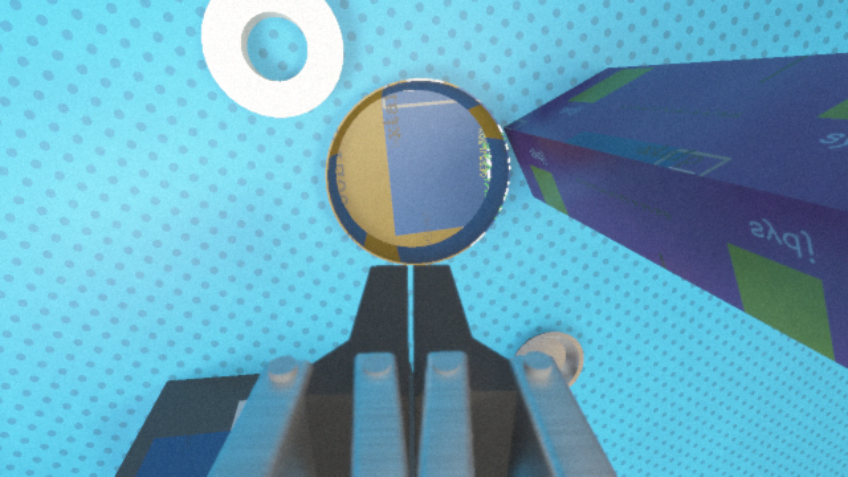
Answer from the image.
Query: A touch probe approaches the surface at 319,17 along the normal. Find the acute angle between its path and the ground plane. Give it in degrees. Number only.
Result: 90
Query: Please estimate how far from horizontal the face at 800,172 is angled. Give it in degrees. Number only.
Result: 90
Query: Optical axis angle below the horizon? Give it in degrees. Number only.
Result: 68
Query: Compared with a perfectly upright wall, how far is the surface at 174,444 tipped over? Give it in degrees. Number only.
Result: 0
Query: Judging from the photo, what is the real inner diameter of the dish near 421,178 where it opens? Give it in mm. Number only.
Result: 104
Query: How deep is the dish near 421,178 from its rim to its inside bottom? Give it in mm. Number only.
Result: 16
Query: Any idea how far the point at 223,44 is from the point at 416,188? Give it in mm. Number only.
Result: 125
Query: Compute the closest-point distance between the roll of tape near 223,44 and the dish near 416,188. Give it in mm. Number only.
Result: 13
